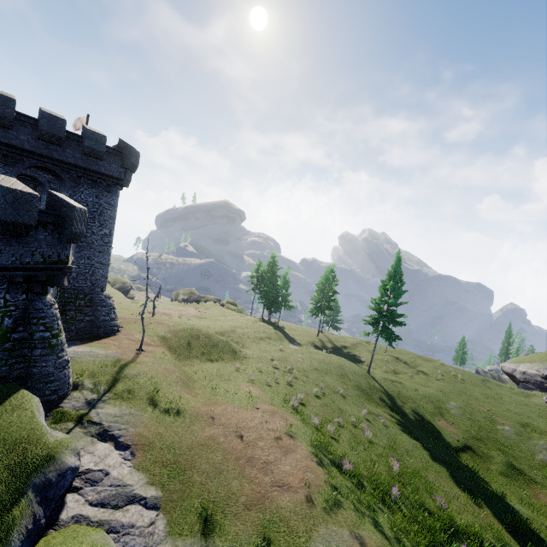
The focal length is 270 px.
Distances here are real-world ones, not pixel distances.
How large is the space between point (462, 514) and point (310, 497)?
12.5 meters

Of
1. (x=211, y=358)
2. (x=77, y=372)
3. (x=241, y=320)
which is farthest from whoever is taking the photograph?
(x=241, y=320)

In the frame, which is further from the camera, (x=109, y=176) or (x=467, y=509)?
(x=109, y=176)

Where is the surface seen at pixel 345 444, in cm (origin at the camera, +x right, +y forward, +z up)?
(477, 1808, -1127)

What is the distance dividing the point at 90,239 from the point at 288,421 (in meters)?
20.2

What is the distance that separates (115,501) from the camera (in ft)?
32.9

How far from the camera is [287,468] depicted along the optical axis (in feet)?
40.2

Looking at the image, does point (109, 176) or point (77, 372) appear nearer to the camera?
point (77, 372)

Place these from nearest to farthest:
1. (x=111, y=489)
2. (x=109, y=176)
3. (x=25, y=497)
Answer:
(x=25, y=497) → (x=111, y=489) → (x=109, y=176)

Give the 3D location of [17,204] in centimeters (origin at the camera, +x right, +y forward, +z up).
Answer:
(-990, 1058, 266)

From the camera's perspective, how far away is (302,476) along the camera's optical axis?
11.9 metres

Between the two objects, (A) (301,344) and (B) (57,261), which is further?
(A) (301,344)

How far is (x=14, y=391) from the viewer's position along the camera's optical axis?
1135 cm

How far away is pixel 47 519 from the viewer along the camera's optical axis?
8.82 m

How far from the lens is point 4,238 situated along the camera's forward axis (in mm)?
11008

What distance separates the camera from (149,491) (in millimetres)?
10602

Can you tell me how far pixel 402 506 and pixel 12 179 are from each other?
22815mm

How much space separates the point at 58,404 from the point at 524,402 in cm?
4864

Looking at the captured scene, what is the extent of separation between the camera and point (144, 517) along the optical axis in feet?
32.1

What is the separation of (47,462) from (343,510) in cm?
1098

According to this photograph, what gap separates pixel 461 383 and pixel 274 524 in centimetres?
3932

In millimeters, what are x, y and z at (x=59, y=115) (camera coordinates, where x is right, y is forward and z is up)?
(-14825, 18938, 10919)

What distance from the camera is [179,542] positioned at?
9297 millimetres
